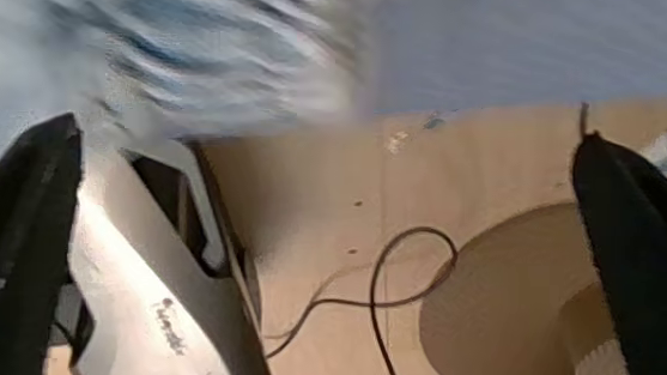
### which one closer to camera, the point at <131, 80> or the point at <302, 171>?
The closer one is the point at <131, 80>.

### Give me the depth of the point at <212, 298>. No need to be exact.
77 cm, roughly.

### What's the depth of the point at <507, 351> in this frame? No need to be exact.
Close to 100 cm.

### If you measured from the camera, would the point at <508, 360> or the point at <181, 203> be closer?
The nearer one is the point at <181, 203>.

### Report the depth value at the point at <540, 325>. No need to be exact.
98 cm.

